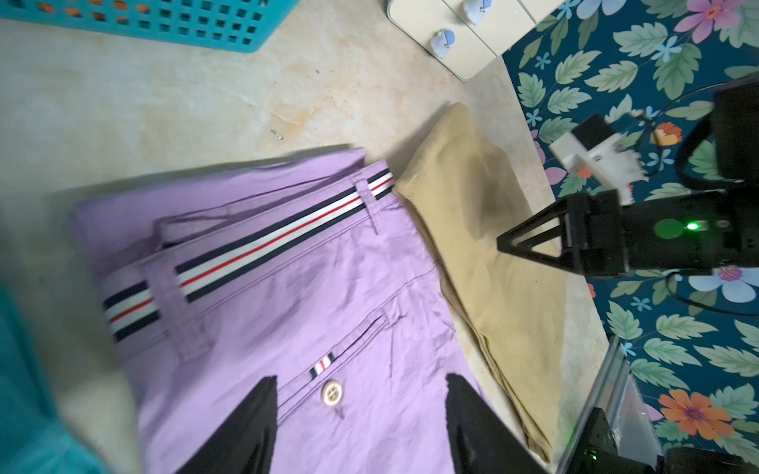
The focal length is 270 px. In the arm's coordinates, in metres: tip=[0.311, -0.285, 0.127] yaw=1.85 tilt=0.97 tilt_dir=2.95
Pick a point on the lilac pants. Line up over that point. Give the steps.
Lilac pants: at (287, 286)
Going straight down, the gripper lands at: (287, 368)
Offset right in the image: about -0.008 m
Offset up in the image: about 0.046 m
Image right, in the arm's axes = (cos(yaw), sin(yaw)) = (cos(1.85), sin(1.85)) = (-0.276, 0.961)
Image up, in the arm's axes = (-sin(yaw), cos(yaw)) = (-0.961, -0.276)
Move = offset right * image right + offset up * image up = -0.008 * (-0.276, 0.961) + 0.046 * (-0.961, -0.276) = (-0.042, -0.020) m
New position = tip + move = (0.311, -0.285) + (-0.042, -0.020) = (0.269, -0.305) m
Length of the move = sqrt((-0.042)^2 + (-0.020)^2) = 0.047 m
Lined up before moving (within 0.02 m)? 0.047 >= 0.02, so no
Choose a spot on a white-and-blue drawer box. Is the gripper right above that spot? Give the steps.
White-and-blue drawer box: at (452, 40)
Going straight down, the gripper lands at: (287, 368)
Offset right in the image: about 0.177 m
Offset up in the image: about 0.379 m
Image right, in the arm's axes = (cos(yaw), sin(yaw)) = (cos(1.85), sin(1.85)) = (-0.276, 0.961)
Image up, in the arm's axes = (-sin(yaw), cos(yaw)) = (-0.961, -0.276)
Move = offset right * image right + offset up * image up = 0.177 * (-0.276, 0.961) + 0.379 * (-0.961, -0.276) = (-0.413, 0.065) m
New position = tip + move = (0.311, -0.285) + (-0.413, 0.065) = (-0.102, -0.220) m
Length of the move = sqrt((-0.413)^2 + 0.065^2) = 0.418 m
Lined up (within 0.02 m)? 0.418 >= 0.02, so no
